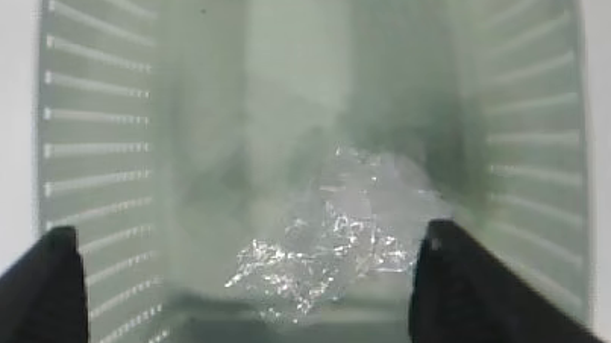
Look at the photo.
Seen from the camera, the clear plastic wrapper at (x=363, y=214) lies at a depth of 0.260 m.
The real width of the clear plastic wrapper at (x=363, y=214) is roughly 0.039 m.
